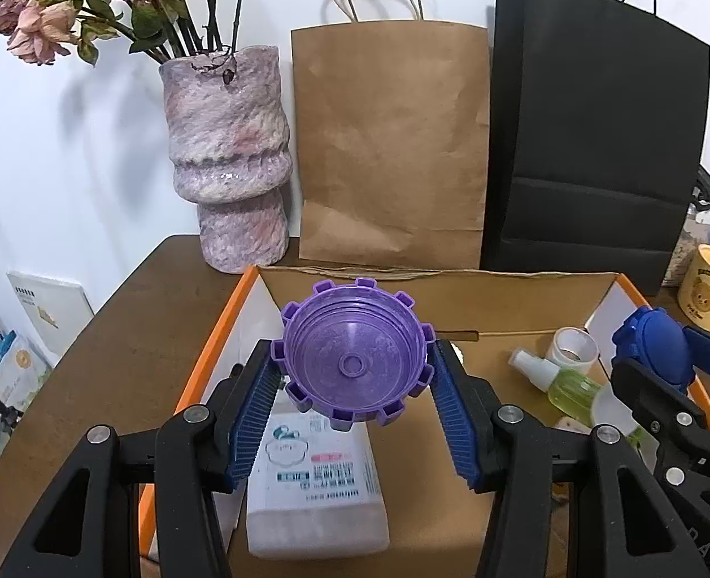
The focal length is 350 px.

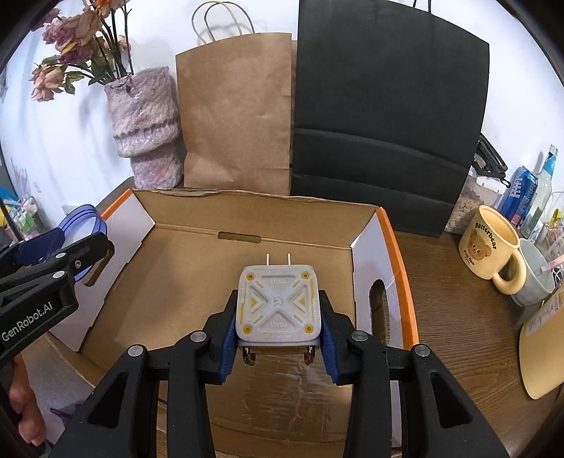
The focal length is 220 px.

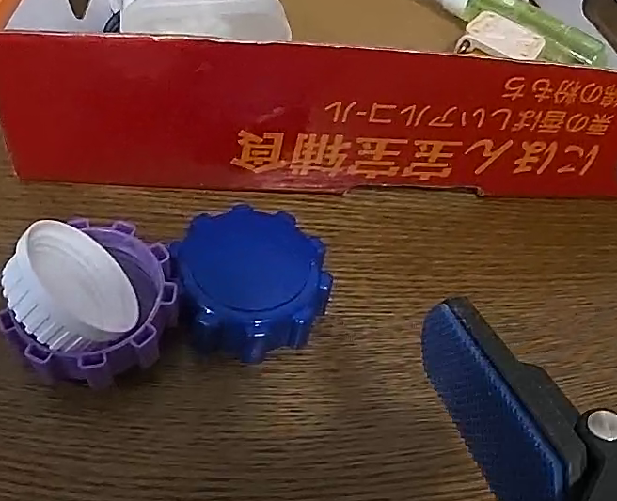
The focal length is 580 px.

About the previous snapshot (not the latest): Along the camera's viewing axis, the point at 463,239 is 25 centimeters out.
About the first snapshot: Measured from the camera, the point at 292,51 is 31 centimeters away.
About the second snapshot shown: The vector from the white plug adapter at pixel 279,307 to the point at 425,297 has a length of 21 centimeters.
